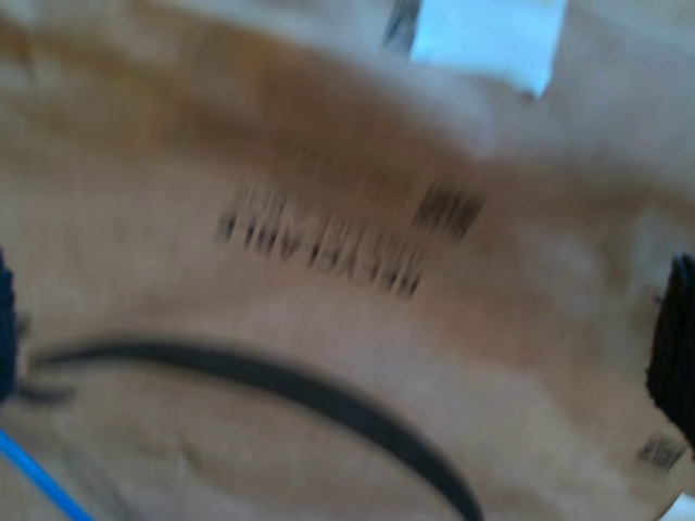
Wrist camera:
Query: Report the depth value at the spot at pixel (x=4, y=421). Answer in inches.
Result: roughly 13.6 in
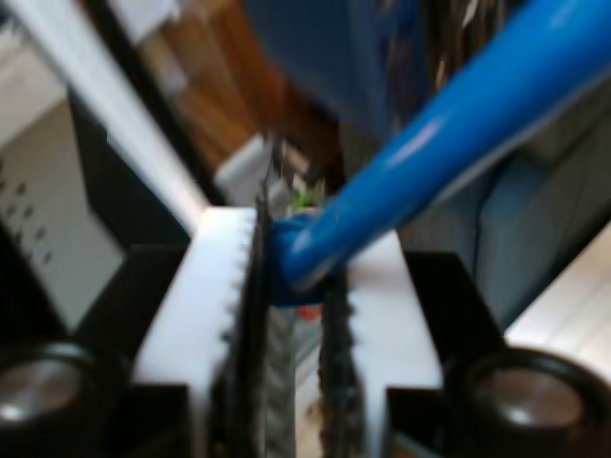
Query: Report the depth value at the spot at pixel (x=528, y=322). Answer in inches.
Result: roughly 51.4 in
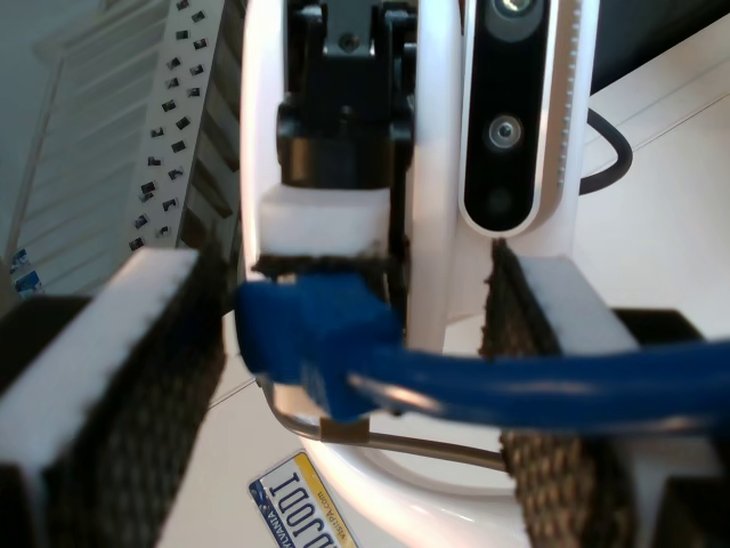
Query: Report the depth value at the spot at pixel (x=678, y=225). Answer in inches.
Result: roughly 50.1 in
